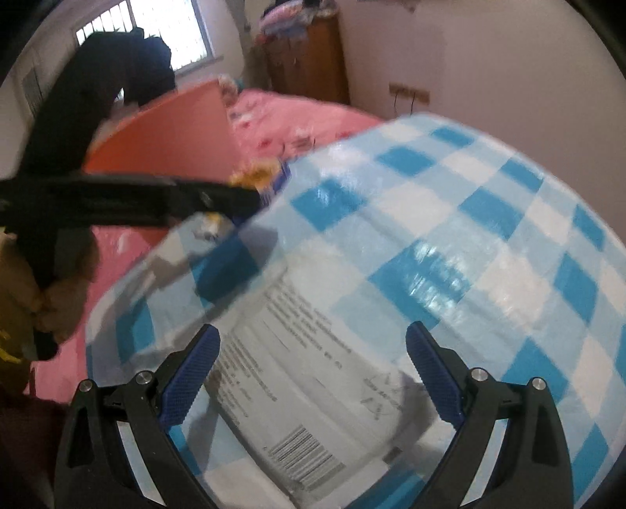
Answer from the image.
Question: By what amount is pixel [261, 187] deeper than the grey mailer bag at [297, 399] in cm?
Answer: 3.6 centimetres

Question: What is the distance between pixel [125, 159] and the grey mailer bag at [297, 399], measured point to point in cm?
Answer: 24.9 centimetres

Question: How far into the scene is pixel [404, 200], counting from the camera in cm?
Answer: 20.0 centimetres

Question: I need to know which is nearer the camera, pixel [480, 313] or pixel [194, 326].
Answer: Pixel [480, 313]

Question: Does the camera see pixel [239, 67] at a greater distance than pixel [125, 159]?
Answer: Yes

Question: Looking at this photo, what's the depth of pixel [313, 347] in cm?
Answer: 14.0 centimetres

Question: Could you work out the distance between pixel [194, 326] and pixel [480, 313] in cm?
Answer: 20.4 centimetres

